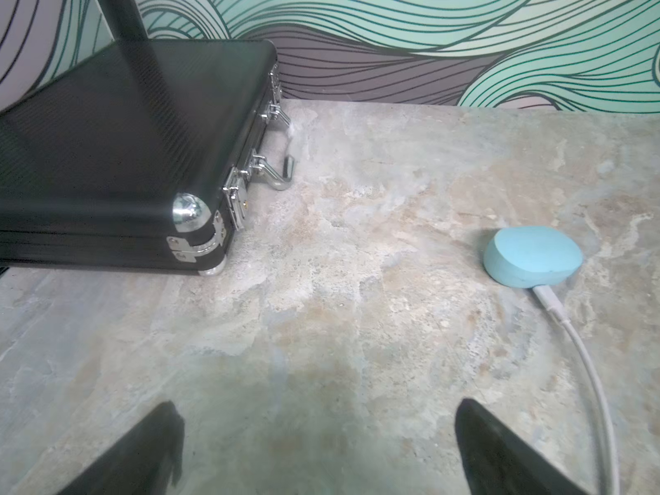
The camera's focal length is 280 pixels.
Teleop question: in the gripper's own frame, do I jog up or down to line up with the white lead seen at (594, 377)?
Move the gripper down.
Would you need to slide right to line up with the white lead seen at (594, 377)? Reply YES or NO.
YES
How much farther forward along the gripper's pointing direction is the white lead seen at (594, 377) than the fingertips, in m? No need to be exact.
Looks like 0.05 meters.
